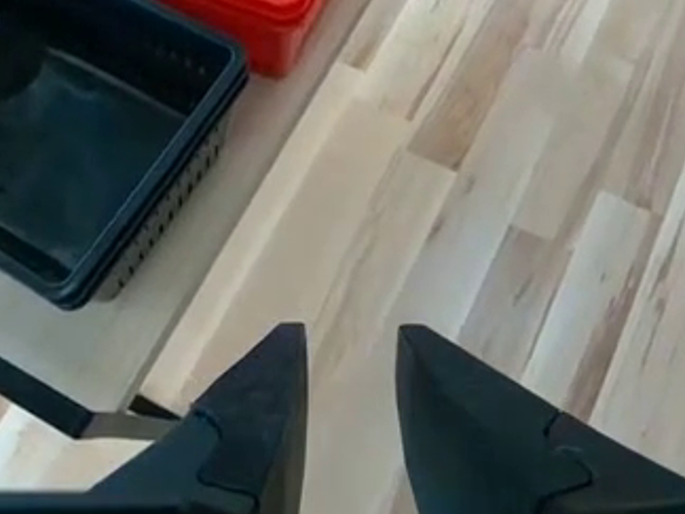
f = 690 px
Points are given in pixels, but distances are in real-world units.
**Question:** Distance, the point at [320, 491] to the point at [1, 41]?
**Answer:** 29.2 centimeters

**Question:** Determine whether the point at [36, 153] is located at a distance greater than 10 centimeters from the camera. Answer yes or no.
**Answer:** yes

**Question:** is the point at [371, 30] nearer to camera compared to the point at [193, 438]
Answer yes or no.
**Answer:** no

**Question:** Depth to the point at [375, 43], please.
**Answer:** 50.4 centimeters

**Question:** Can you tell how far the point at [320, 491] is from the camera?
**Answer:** 39.8 centimeters

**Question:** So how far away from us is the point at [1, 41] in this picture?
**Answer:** 30.4 centimeters

